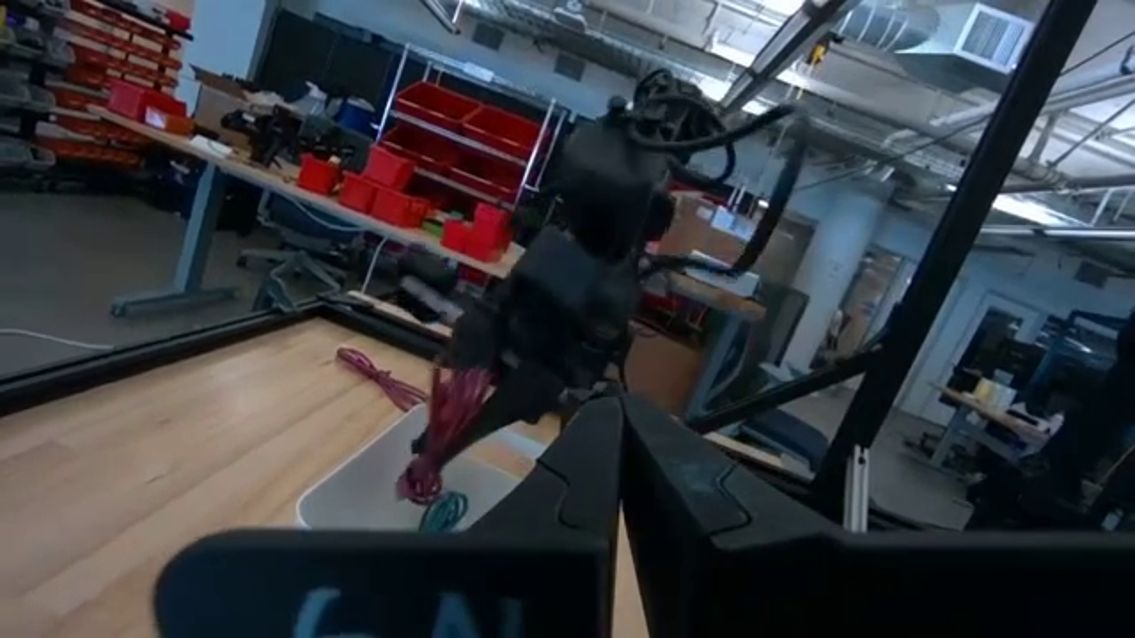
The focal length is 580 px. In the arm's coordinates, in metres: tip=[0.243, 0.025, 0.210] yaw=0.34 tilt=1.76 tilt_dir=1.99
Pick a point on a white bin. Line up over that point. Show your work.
White bin: pixel (352, 502)
Where the gripper would land: below the picture
Error right in the picture: about -0.090 m
Error up in the picture: about 0.226 m
Picture right, in the arm's axes = (cos(yaw), sin(yaw)) = (cos(0.34), sin(0.34)) = (0.943, 0.333)
Picture up, in the arm's axes = (-sin(yaw), cos(yaw)) = (-0.333, 0.943)
Move = error right * picture right + error up * picture up = -0.090 * (0.943, 0.333) + 0.226 * (-0.333, 0.943) = (-0.160, 0.183) m
Target = tip + move = (0.243, 0.025) + (-0.160, 0.183) = (0.083, 0.208) m
Length of the move = sqrt((-0.160)^2 + 0.183^2) = 0.243 m
Lined up already (within 0.02 m)? 0.243 >= 0.02, so no
